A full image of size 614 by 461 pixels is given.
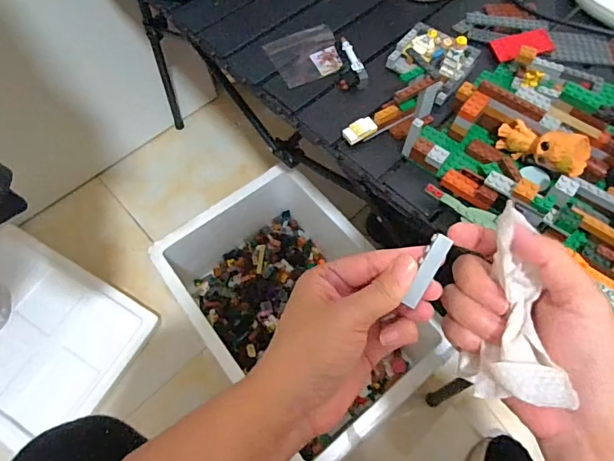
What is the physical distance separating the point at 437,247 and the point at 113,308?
0.721 metres

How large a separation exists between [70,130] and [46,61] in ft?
0.496

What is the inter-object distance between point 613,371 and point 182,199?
876 millimetres

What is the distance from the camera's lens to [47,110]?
0.881 metres

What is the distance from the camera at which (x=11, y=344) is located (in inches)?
31.20

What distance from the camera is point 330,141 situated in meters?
0.459

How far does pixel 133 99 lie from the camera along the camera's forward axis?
978 millimetres

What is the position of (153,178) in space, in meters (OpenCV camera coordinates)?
(-0.353, -0.122, 1.000)

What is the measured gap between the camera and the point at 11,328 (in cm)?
79.8

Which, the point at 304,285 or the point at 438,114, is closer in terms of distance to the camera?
the point at 304,285

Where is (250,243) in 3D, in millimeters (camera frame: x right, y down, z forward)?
(-112, 23, 873)

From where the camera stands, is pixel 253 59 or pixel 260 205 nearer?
pixel 253 59

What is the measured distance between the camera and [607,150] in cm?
41.1

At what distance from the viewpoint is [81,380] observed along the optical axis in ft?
2.549

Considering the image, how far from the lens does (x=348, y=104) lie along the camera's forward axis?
481 mm

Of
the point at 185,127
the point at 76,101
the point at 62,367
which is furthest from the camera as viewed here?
the point at 185,127

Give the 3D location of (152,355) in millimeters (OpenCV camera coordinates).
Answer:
(-283, 224, 820)

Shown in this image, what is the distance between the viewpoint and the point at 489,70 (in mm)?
507

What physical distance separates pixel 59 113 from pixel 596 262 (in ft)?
3.148

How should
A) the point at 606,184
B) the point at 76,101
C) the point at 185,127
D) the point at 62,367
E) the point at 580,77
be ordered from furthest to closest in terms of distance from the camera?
the point at 185,127 → the point at 76,101 → the point at 62,367 → the point at 580,77 → the point at 606,184

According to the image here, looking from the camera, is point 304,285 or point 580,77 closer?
point 304,285

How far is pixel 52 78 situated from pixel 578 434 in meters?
0.987

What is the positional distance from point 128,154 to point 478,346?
3.140 feet
